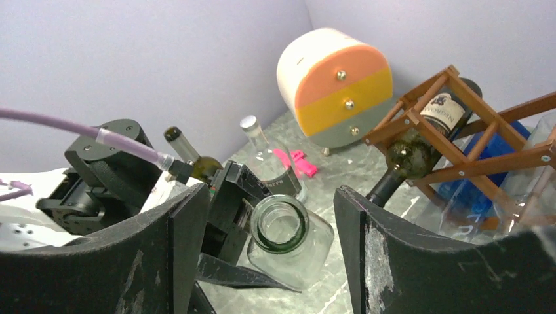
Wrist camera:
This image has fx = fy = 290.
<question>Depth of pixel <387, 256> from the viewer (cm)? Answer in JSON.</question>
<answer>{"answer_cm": 7.3}</answer>
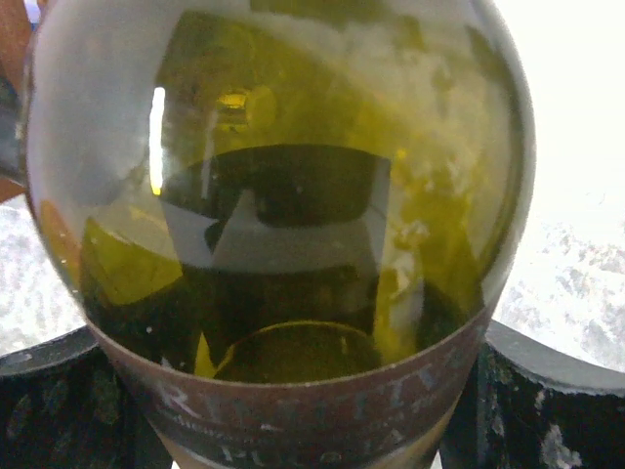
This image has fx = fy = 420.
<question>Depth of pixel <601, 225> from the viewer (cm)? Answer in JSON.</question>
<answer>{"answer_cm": 22.2}</answer>
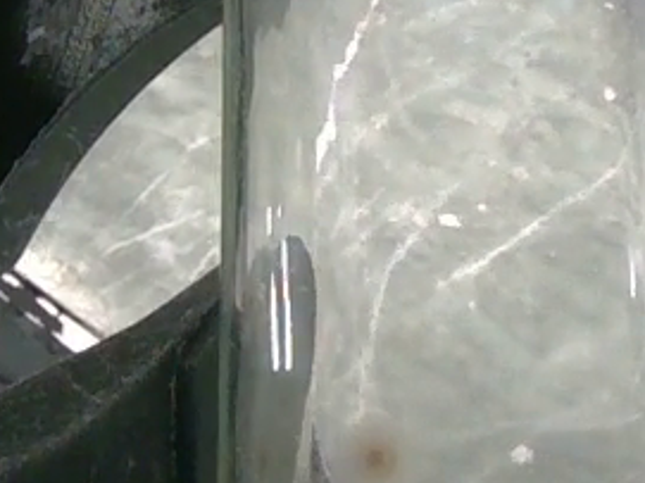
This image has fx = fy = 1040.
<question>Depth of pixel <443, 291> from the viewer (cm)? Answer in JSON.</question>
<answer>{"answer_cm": 10.4}</answer>
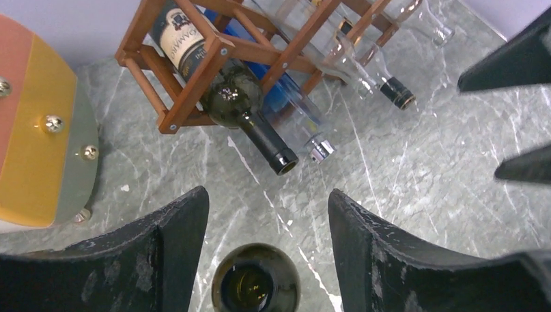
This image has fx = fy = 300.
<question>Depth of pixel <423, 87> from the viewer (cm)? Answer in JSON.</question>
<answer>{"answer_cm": 55.1}</answer>
